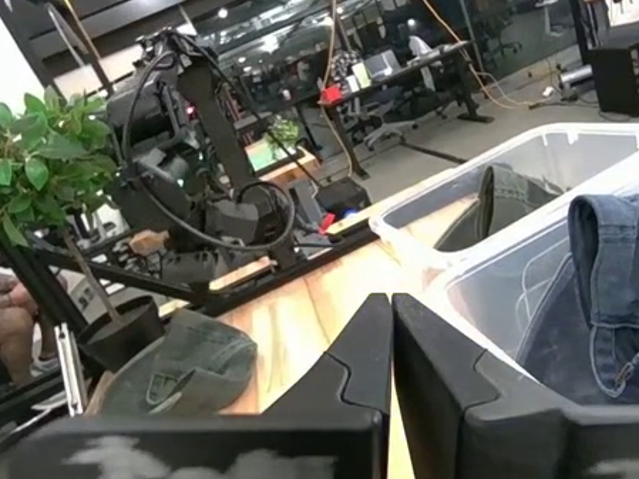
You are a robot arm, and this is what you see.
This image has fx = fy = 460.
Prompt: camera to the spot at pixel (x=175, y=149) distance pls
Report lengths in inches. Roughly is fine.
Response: 21 inches

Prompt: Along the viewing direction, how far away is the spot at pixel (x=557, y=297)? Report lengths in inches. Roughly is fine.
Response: 13 inches

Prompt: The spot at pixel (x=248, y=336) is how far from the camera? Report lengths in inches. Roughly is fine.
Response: 26 inches

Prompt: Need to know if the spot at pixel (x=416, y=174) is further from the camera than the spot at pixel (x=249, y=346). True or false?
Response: true

